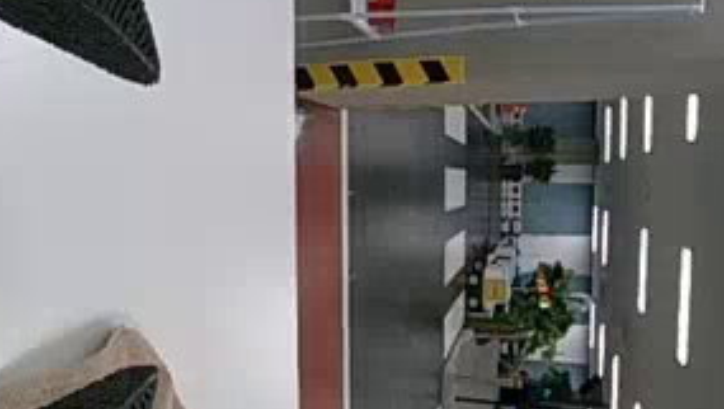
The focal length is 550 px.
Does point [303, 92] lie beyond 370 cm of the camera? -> Nope.
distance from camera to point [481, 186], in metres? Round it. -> 10.87 m.
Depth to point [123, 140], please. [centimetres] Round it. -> 40 cm.
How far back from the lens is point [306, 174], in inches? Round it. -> 106 in.
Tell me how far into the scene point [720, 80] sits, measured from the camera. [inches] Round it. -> 86 in.
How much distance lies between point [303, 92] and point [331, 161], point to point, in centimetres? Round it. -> 63 cm.
